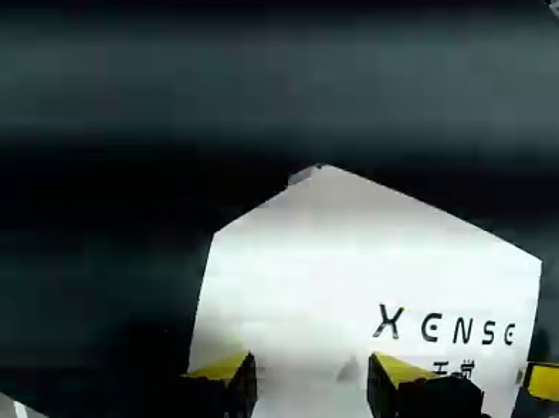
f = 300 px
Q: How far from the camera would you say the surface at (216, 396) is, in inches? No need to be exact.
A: It's 3in away.
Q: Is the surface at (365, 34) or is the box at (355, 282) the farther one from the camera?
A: The surface at (365, 34) is further away.
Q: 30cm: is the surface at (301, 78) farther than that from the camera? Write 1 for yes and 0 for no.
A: 0
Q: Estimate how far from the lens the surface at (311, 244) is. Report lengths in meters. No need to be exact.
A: The surface at (311, 244) sits about 0.12m away.
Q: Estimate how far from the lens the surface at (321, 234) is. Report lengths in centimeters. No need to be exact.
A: The depth is 13cm.
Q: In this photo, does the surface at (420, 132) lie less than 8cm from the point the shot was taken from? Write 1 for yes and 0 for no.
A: 0
